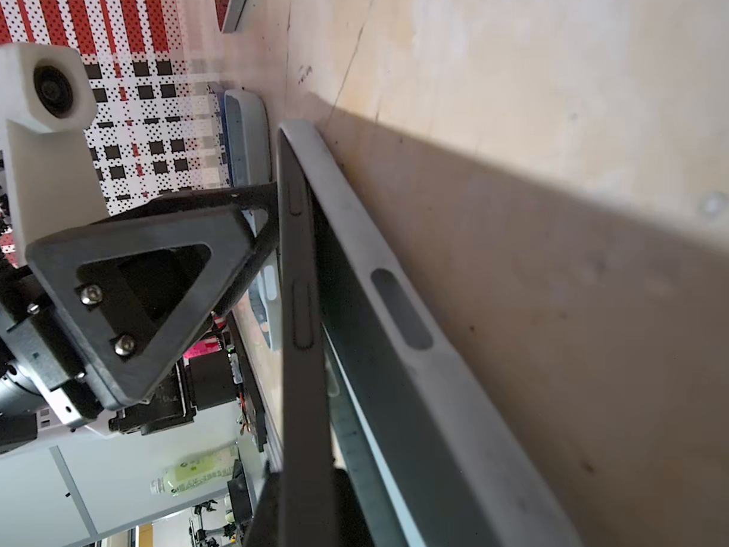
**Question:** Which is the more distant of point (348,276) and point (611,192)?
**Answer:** Point (348,276), I'd say.

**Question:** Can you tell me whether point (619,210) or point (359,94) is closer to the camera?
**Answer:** Point (619,210), by the look of it.

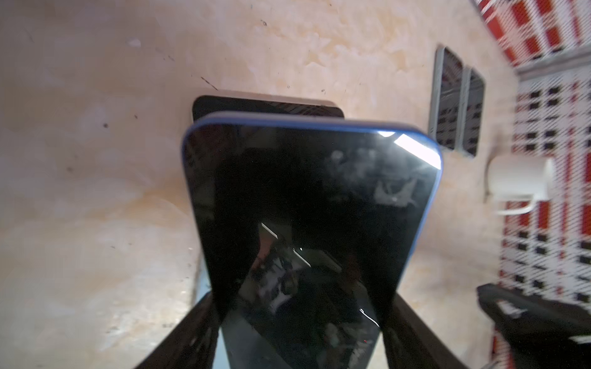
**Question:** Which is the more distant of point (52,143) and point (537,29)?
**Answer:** Point (537,29), I'd say.

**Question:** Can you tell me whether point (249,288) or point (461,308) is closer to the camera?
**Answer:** Point (249,288), by the look of it.

